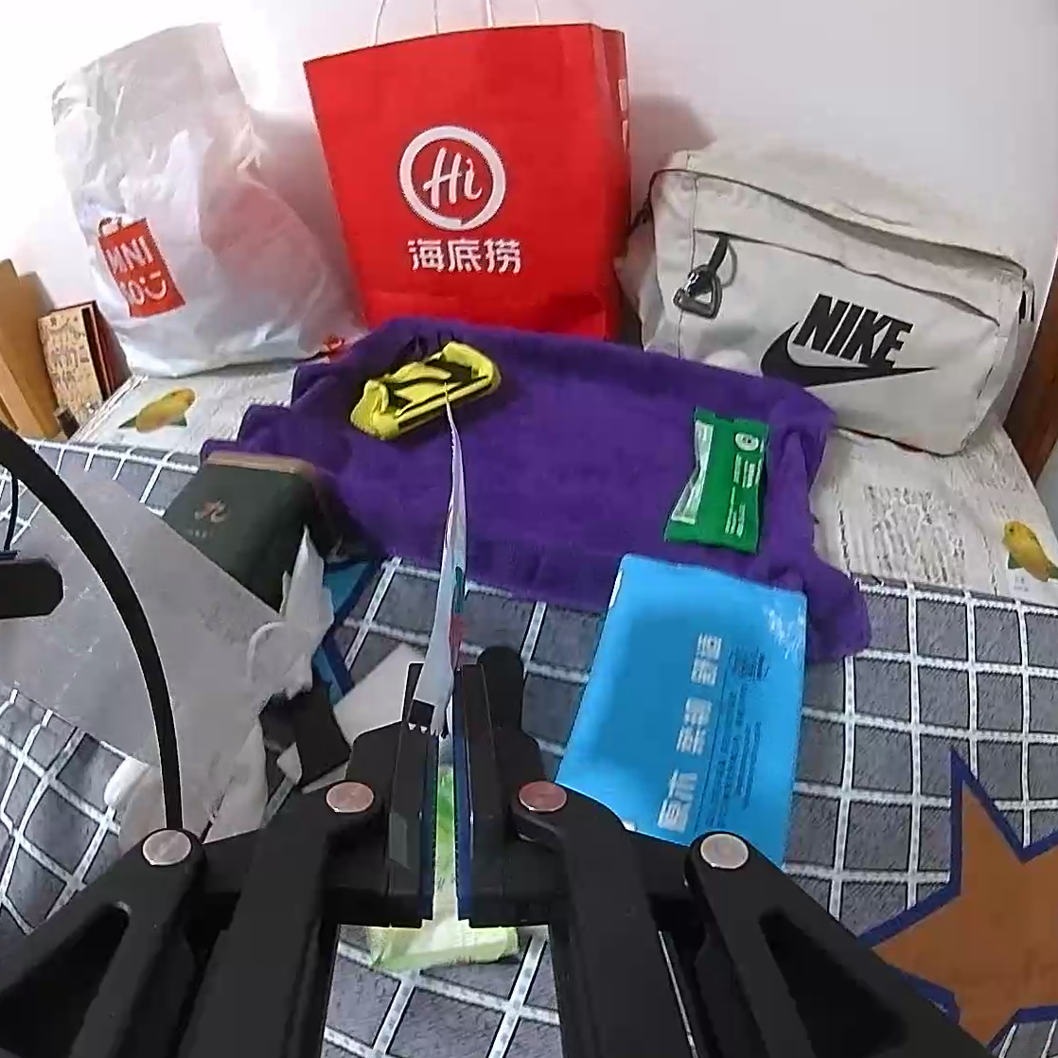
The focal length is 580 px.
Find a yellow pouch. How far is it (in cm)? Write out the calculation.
Location: (424, 389)
Edges: (350, 423), (490, 359)
Size in the image = √((490 - 350)² + (423 - 359)²) = 154 px
Actual size ≈ 11.1 cm
Distance = focal length × actual size / size in the image = 580 × 11.1 / 154 = 41.8 cm
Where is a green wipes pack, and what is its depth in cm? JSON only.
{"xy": [722, 482], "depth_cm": 33.0}
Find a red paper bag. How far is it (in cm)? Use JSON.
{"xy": [471, 184], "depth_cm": 37.6}
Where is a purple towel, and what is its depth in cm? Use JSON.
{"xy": [566, 467], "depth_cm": 36.4}
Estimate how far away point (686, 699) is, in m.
0.191
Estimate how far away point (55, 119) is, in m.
0.314
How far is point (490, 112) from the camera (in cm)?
32.8
